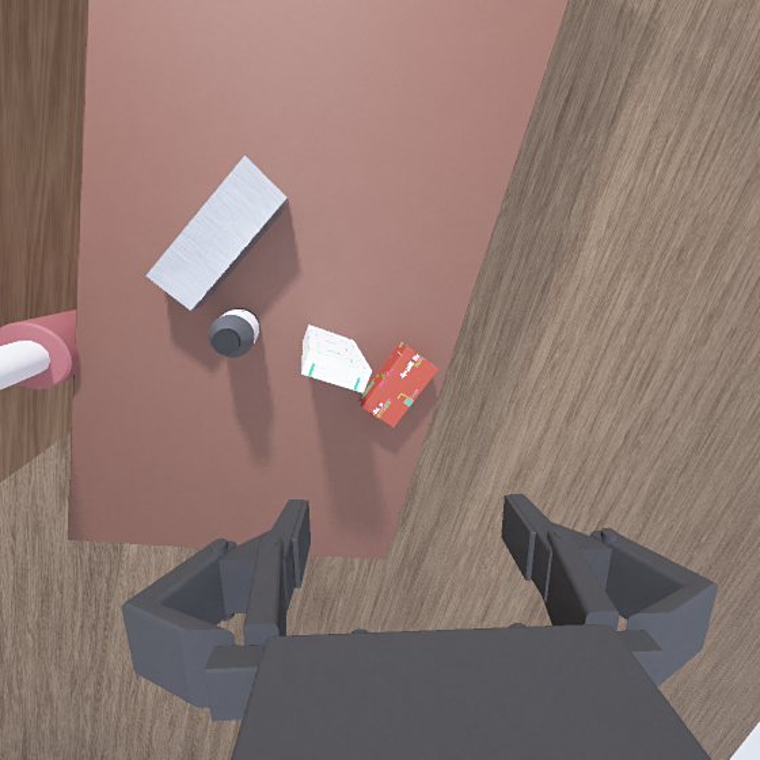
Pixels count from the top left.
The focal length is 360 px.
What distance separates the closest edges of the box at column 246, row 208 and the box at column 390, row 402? 0.250 m
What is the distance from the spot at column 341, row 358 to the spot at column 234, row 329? 0.139 m
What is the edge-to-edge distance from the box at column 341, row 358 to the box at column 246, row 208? 0.125 m
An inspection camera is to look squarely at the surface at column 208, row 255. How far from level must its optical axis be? 90°
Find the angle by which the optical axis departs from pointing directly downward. 22°
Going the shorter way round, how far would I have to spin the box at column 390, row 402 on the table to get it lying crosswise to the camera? 53°
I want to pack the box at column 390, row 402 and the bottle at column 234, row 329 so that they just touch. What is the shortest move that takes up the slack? 0.184 m
